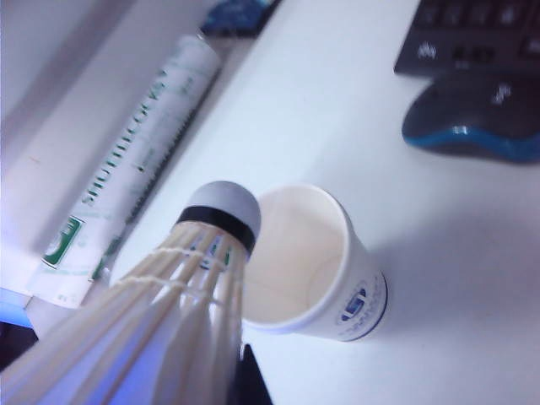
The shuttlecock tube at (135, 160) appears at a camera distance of 50.8cm.
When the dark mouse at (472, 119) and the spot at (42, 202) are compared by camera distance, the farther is the spot at (42, 202).
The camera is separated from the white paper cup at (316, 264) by 24.7cm.
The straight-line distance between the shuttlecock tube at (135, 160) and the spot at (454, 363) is 43.5cm.
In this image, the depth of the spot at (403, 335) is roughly 22.6cm.
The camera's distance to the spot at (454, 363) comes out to 20.7cm.
